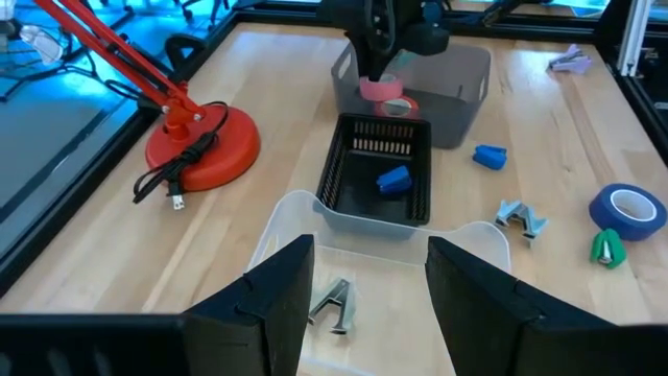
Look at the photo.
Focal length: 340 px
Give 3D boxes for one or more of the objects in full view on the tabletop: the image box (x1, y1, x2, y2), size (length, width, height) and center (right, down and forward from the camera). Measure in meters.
1. green clip: [591, 229, 626, 268]; [0.038, 0.026, 0.017]; [0.279, 0.064, 0.341] m

